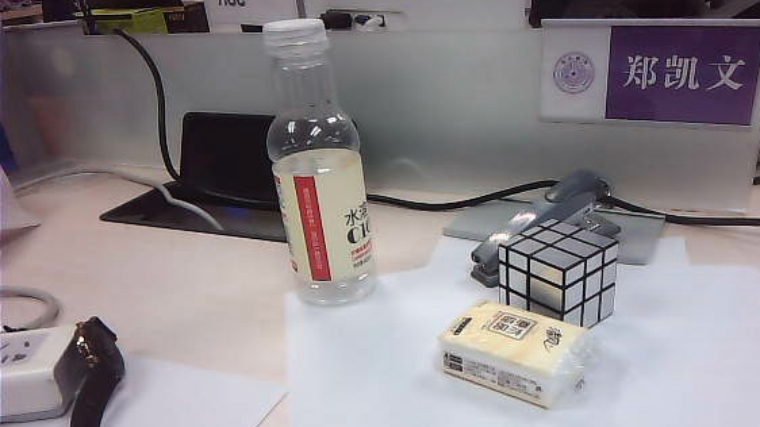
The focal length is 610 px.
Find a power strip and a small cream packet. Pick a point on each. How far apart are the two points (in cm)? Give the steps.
Power strip: pixel (26, 366), depth ≈ 36.7 cm
Small cream packet: pixel (517, 353), depth ≈ 35.6 cm
Offset in the image plane ≈ 29.1 cm
Depth offset = 36.7 - 35.6 = 1.1 cm
Straight-line distance = √(offset in the image plane² + depth offset²) = √(29.1² + 1.1²) = 29.1 cm
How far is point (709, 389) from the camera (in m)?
0.362
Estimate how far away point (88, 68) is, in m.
0.756
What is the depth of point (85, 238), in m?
0.615
